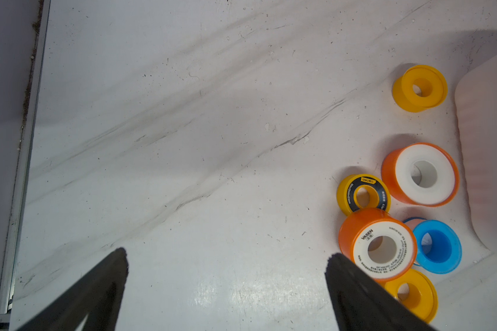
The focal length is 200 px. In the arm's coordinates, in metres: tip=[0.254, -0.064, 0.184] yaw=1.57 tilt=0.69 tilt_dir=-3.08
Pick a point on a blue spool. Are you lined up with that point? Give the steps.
Blue spool: pixel (441, 259)
Spot straight below the gripper: (240, 224)
Error right in the picture ≈ 0.229 m
Error up in the picture ≈ -0.035 m
Picture right, in the arm's axes = (cos(yaw), sin(yaw)) = (cos(1.57), sin(1.57)) = (0.001, 1.000)
Picture up, in the arm's axes = (-sin(yaw), cos(yaw)) = (-1.000, 0.001)
Move = error right * picture right + error up * picture up = 0.229 * (0.001, 1.000) + (-0.035) * (-1.000, 0.001) = (0.035, 0.229) m
New position = tip + move = (0.254, -0.064) + (0.035, 0.229) = (0.289, 0.165) m
Distance to move = sqrt(0.035^2 + 0.229^2) = 0.232 m
Lined up (within 0.02 m)? 0.232 >= 0.02, so no
